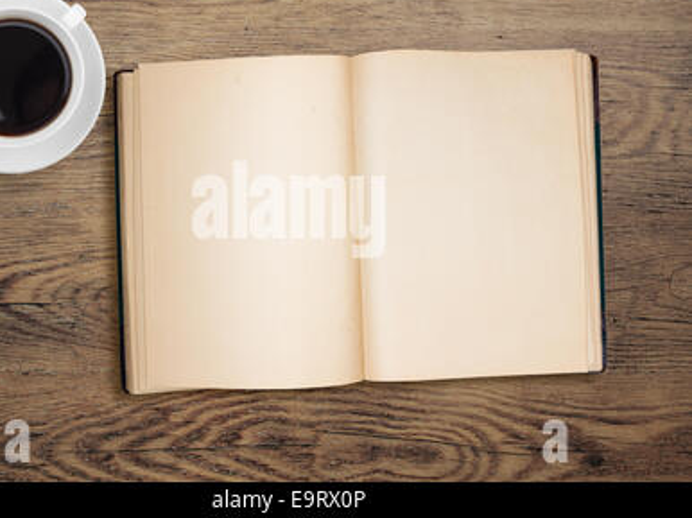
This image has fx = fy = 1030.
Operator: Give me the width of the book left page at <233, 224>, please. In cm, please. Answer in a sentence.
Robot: That'd be about 15.2 centimetres.
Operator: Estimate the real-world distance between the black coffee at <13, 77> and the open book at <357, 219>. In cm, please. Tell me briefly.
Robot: Best guess: 24.7 centimetres.
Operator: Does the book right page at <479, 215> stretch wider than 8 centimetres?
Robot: yes
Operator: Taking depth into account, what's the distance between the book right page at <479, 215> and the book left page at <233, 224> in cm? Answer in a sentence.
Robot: I get 17.0 centimetres.
